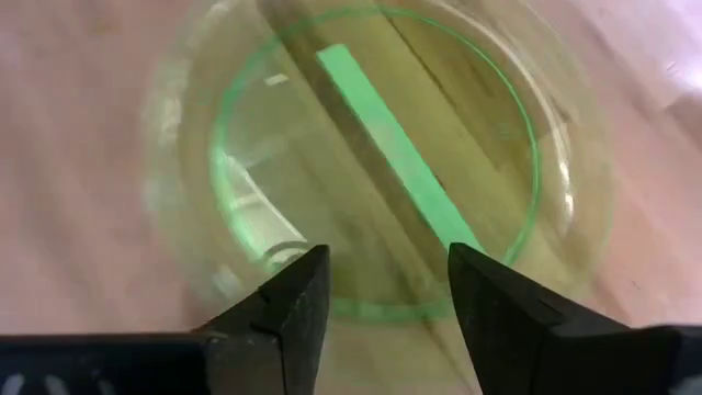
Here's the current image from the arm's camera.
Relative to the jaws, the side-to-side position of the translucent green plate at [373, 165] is 0.005m to the left.
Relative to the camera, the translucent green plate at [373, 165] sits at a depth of 0.126m.
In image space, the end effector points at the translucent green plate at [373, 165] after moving up.
